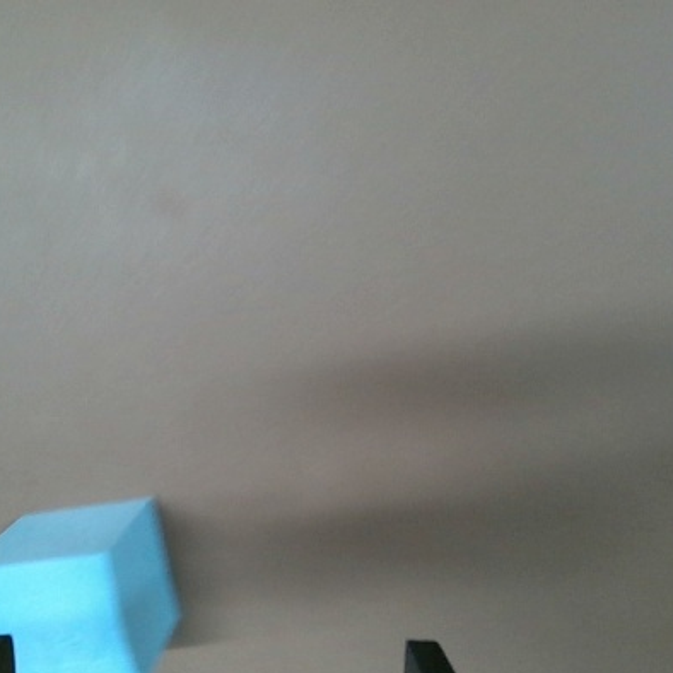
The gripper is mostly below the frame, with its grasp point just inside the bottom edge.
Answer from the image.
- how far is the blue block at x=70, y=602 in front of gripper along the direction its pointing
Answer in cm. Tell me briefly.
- 8.0 cm along the approach axis.
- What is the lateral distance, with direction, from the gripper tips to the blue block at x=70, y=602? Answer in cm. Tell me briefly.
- 5.8 cm left, roughly.
